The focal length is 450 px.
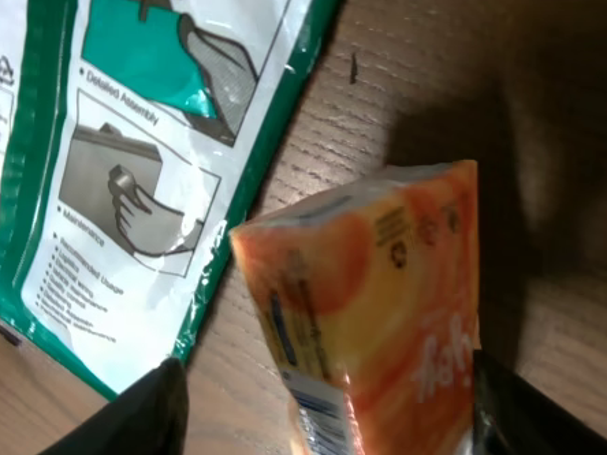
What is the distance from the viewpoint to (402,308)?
7.3 cm

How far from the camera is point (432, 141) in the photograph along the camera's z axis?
10.5 centimetres

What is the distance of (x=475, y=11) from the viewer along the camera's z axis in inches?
3.65

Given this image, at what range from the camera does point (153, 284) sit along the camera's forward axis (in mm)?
141

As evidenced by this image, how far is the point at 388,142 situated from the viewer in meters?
0.109

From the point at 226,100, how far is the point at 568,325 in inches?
3.98

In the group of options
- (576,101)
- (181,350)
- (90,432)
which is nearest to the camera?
(90,432)

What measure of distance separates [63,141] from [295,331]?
108mm

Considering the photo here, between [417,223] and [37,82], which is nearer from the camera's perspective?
[417,223]

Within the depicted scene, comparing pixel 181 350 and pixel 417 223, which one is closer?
pixel 417 223

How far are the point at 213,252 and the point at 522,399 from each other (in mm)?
88

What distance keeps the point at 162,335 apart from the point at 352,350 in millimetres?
99

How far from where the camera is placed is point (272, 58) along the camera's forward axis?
0.104 meters

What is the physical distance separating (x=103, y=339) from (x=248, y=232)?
11.6cm

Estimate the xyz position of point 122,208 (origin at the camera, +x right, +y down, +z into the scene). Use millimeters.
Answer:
(-55, -6, 136)

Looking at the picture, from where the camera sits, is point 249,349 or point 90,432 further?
point 249,349

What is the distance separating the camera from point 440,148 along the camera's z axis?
105mm

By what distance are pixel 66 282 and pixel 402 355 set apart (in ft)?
0.422

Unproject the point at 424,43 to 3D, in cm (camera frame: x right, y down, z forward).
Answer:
(2.7, -4.1, 9.9)

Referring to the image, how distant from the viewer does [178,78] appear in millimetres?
113

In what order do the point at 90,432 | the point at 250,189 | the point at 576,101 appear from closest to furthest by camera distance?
the point at 90,432
the point at 576,101
the point at 250,189

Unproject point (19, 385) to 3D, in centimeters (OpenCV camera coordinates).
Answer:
(-14.3, 8.0, 22.5)

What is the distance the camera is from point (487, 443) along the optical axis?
0.258 feet
